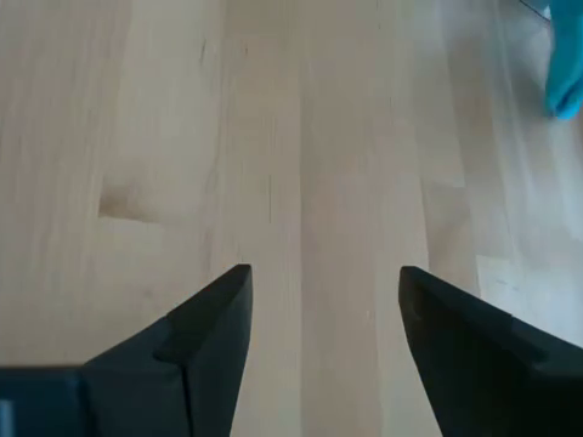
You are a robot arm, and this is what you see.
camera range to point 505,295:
27.8 cm
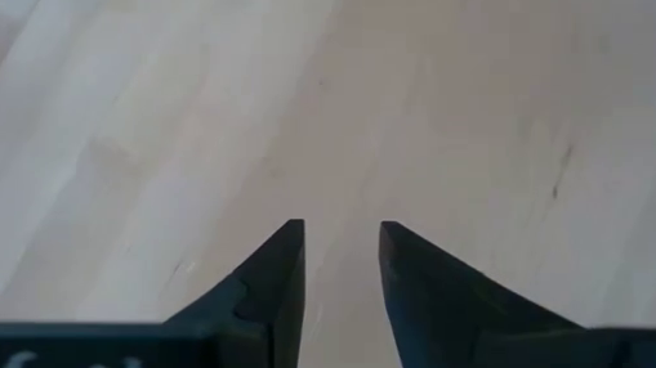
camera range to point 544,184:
15.7 cm
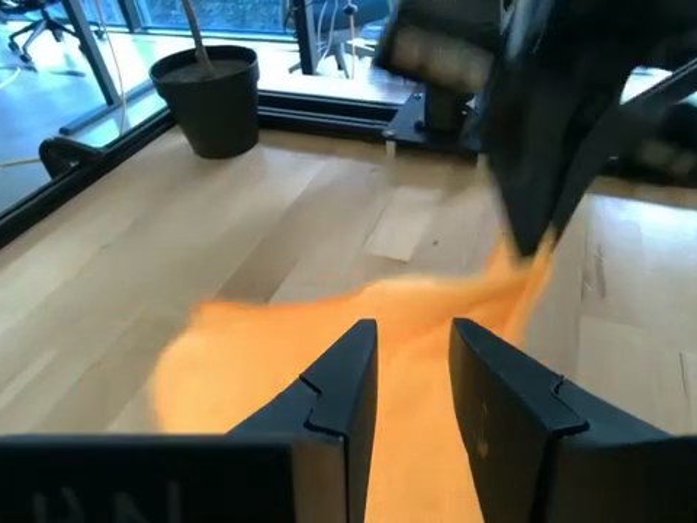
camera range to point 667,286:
36.8 cm
